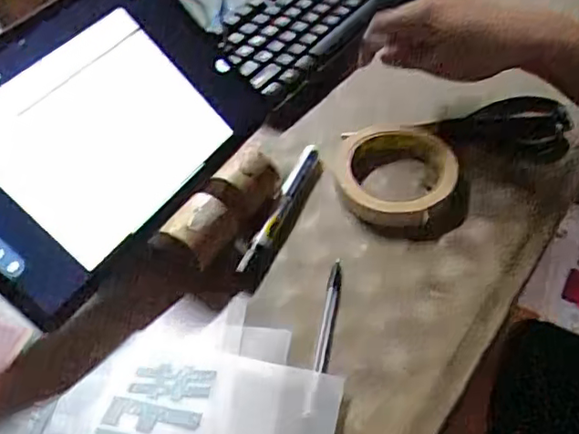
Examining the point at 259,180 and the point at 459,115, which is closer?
the point at 259,180

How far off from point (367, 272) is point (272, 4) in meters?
0.329

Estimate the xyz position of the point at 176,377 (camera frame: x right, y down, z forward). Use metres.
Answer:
(-0.073, 0.104, 0.394)

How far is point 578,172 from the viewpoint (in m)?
0.515

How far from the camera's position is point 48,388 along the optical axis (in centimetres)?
39.2

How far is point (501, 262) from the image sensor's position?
1.491 ft

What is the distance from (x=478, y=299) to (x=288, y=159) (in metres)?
0.206

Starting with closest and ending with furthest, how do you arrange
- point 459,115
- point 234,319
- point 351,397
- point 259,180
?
1. point 351,397
2. point 234,319
3. point 259,180
4. point 459,115

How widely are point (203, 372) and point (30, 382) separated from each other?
108 millimetres

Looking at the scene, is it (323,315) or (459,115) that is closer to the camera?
(323,315)

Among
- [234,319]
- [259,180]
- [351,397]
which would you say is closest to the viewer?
[351,397]

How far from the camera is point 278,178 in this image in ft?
1.617

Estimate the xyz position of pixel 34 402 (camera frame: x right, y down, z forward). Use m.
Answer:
(-0.159, 0.116, 0.384)

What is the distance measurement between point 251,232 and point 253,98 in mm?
142

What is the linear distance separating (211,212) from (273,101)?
0.159 meters

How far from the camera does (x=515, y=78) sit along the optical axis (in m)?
0.505

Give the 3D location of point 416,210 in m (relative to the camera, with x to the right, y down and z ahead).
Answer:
(0.099, -0.005, 0.471)

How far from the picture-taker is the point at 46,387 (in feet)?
1.284

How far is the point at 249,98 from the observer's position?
53.1cm

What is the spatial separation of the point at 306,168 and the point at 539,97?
0.736 ft

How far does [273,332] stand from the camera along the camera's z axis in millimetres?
424

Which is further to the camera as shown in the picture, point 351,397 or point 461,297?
point 461,297

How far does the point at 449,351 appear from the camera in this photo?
0.410 m
